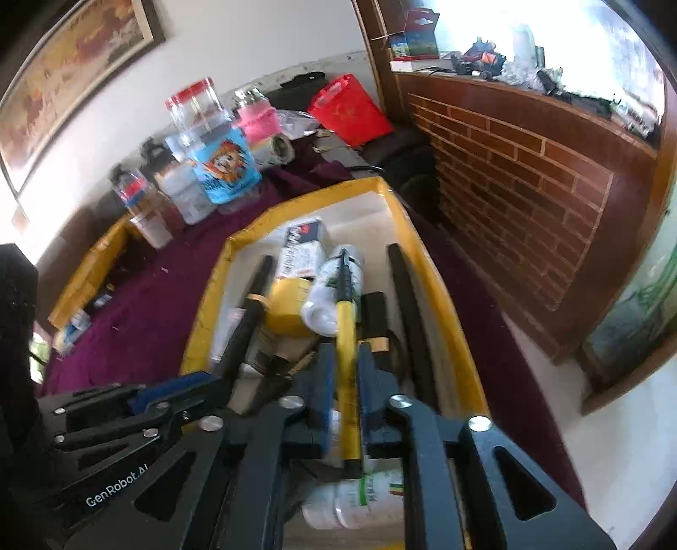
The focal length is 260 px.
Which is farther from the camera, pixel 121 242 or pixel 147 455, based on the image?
pixel 121 242

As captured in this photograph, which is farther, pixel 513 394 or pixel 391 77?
pixel 391 77

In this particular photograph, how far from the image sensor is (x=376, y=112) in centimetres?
92.2

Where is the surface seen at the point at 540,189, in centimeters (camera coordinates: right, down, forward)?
(54.5, -26.4, 51.8)

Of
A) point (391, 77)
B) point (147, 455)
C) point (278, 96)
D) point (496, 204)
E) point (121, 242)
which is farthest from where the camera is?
point (278, 96)

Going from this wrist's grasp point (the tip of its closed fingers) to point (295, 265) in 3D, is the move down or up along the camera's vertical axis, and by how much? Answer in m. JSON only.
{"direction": "up", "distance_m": 0.053}

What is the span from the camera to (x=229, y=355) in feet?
0.49

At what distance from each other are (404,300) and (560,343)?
2.920 ft

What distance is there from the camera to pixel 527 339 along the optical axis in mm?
819

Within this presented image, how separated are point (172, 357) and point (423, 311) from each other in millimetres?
252

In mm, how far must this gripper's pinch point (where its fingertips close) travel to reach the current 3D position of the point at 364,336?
32

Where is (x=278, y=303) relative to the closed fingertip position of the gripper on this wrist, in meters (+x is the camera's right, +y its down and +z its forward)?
(-0.047, -0.024, 0.058)

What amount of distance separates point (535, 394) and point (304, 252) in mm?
207

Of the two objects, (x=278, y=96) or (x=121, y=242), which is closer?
(x=121, y=242)

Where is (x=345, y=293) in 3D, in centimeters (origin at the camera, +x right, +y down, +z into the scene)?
(0.3, 0.4, 13.9)

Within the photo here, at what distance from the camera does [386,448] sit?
67mm

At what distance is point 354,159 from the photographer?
41.2cm

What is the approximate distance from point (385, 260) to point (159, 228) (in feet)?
1.32

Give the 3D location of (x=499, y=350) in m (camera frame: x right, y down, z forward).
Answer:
(0.113, 0.045, 0.155)

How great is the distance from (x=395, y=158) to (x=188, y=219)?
32.15 inches

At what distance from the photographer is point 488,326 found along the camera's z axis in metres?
0.17

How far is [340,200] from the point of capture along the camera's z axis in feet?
0.83

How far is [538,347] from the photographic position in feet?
2.54

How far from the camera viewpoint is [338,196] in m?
0.25

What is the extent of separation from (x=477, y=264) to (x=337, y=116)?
0.85m

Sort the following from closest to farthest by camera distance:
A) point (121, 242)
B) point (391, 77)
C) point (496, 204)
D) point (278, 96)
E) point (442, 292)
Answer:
point (442, 292), point (121, 242), point (496, 204), point (391, 77), point (278, 96)

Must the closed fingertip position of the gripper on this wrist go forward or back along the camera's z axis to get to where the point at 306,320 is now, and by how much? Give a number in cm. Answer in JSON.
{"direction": "forward", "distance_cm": 3.7}
